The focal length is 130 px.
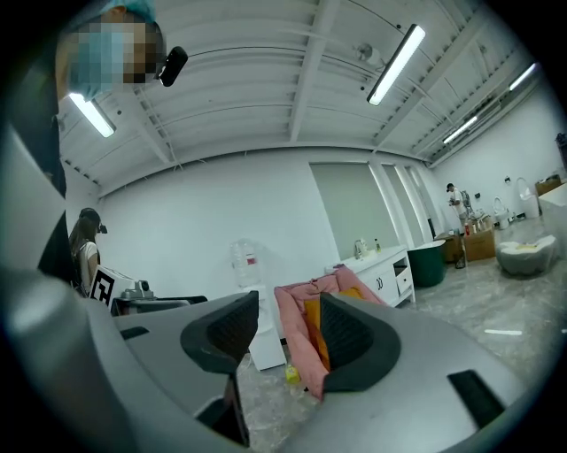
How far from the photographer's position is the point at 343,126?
1944 mm

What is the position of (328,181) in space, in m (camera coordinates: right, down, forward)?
(0.738, -0.796, 2.219)

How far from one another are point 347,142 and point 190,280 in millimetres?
3347

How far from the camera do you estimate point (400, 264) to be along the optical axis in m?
1.454

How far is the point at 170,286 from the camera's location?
127.1 centimetres

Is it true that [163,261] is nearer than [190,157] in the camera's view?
Yes

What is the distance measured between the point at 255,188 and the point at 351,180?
70.99 inches

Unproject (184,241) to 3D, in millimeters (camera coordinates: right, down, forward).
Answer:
(-1277, 188, 1444)

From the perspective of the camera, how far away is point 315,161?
2.248 meters

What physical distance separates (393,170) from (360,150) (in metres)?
1.225

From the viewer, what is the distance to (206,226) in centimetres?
154.4

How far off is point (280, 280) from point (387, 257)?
128.1cm

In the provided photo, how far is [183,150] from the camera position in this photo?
1.584 metres

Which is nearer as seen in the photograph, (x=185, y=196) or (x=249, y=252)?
(x=249, y=252)

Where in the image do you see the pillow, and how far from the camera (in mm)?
(312, 333), 689 mm

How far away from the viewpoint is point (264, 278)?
4.923 feet

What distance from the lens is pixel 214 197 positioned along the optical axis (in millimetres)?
1660

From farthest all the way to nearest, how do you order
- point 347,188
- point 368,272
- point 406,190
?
point 406,190, point 347,188, point 368,272
